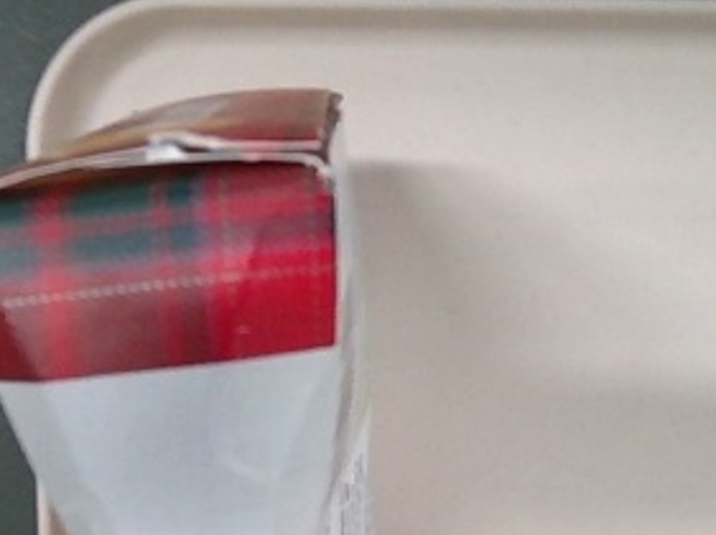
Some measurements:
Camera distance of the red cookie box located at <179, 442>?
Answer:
Maybe 105 millimeters.
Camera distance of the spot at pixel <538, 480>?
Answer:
Maybe 243 millimeters.
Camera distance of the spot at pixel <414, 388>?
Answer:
Maybe 243 millimeters.
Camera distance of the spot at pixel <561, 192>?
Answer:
Maybe 246 millimeters.
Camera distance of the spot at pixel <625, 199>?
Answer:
Maybe 246 millimeters.
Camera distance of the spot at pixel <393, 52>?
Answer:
Maybe 246 millimeters.
